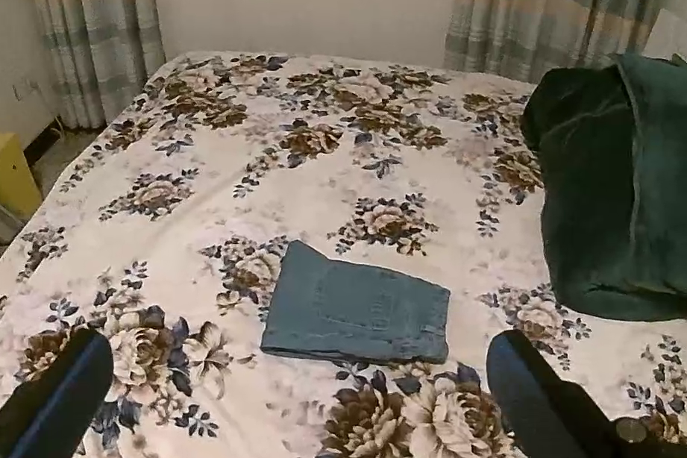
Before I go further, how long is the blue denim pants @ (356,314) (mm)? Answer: 331mm.
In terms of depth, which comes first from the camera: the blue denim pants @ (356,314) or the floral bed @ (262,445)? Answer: The floral bed is closer to the camera.
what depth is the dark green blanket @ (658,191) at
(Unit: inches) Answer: Approximately 28.9in.
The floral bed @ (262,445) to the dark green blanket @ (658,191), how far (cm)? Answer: approx 89.5cm
